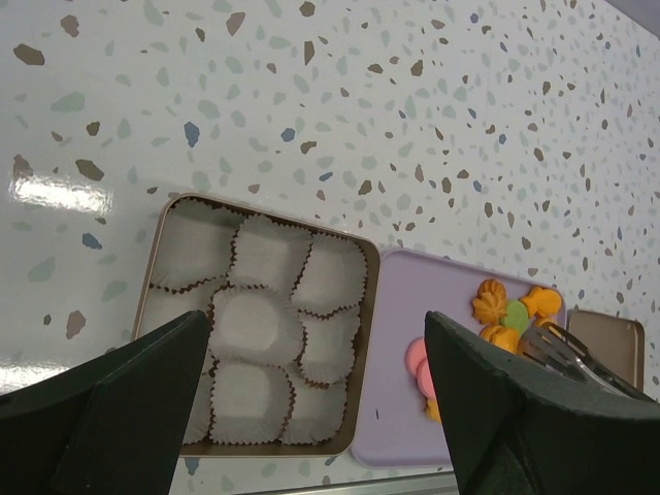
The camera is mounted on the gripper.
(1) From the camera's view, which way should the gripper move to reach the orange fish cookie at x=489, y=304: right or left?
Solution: right
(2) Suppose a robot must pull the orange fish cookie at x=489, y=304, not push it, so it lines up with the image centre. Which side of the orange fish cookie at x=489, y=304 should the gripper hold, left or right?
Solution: left
